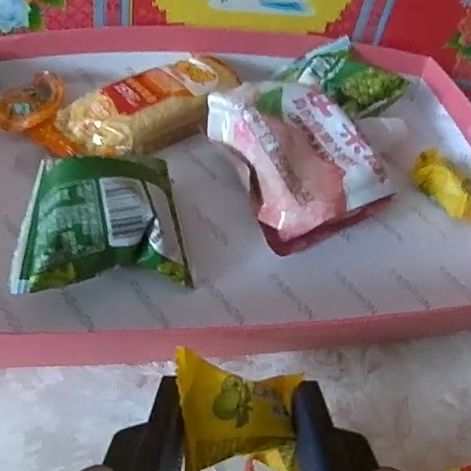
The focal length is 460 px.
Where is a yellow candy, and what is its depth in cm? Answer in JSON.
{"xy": [236, 411], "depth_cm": 11.2}
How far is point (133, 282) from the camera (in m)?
0.163
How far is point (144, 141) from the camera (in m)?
0.188
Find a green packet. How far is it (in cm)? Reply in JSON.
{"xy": [98, 229], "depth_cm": 13.6}
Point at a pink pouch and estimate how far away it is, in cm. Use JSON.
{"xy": [307, 154], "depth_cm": 17.1}
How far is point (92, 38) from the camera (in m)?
0.210
